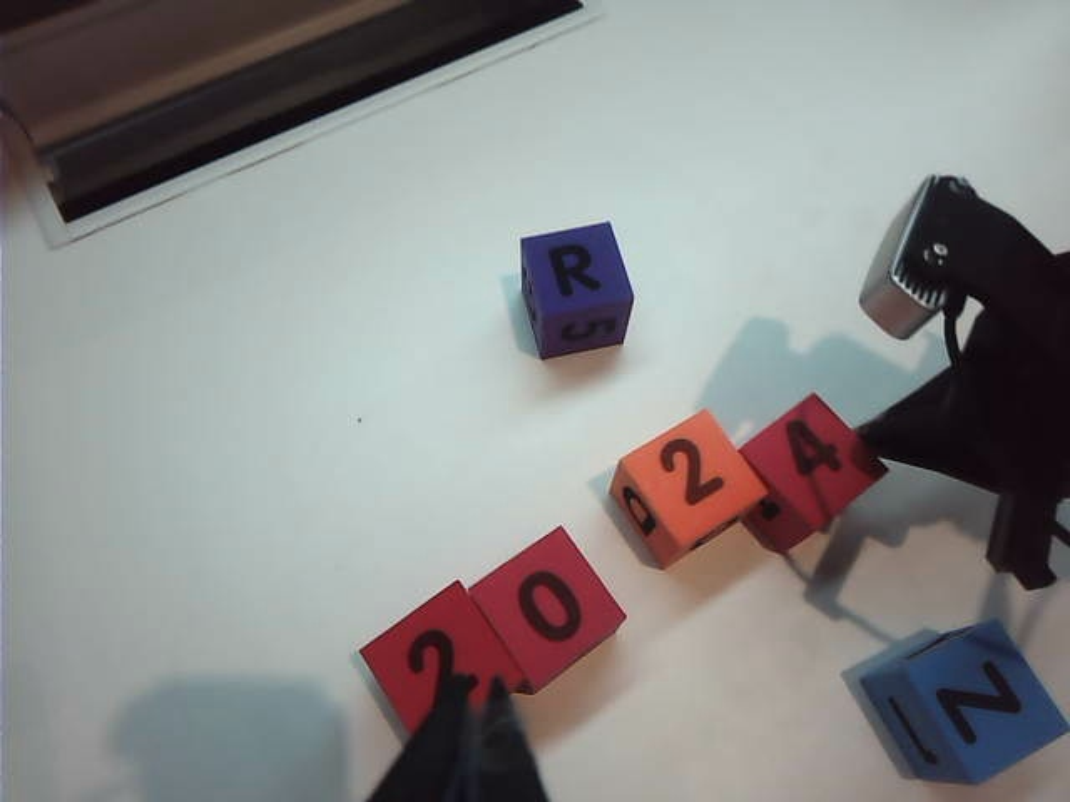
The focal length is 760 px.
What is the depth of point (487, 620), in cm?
32.8
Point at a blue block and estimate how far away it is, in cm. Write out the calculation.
Pixel: (963, 705)
Edges: (898, 743), (1027, 666)
Size in the image = √((1027 − 898)² + (743 − 666)²) = 150 px
Physical size ≈ 6.7 cm
Depth = focal length × physical size / size in the image = 760 × 6.7 / 150 = 33.9 cm
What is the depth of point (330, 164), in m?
0.486
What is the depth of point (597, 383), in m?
0.429
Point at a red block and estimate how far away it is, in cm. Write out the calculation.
Pixel: (552, 610)
Edges: (508, 562), (578, 658)
Size in the image = √((578 − 508)² + (658 − 562)²) = 119 px
Physical size ≈ 5.0 cm
Depth = focal length × physical size / size in the image = 760 × 5.0 / 119 = 31.9 cm
